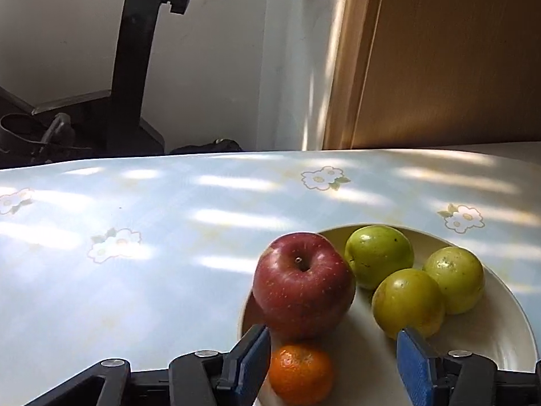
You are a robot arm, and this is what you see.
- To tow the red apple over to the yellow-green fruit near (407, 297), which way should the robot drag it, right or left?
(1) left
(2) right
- (2)
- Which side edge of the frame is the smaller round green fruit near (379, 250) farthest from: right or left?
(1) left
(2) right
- (1)
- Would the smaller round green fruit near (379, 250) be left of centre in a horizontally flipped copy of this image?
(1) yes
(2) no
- (1)
